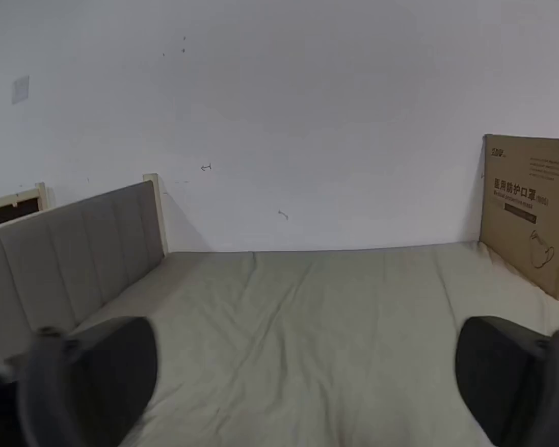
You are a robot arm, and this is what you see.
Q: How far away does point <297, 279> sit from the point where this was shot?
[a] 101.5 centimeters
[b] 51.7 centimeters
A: a
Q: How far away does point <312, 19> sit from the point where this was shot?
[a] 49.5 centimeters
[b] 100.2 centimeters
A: b
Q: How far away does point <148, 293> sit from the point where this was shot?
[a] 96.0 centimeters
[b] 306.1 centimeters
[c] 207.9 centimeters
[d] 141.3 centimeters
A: a
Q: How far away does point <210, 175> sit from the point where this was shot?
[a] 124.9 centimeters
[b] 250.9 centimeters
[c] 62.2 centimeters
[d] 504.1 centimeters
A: a
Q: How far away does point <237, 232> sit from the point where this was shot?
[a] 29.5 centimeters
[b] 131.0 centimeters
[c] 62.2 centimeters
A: b
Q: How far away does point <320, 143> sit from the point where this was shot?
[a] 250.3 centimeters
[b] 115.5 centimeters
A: b
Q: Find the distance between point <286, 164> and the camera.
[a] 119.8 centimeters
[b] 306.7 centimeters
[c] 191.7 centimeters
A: a
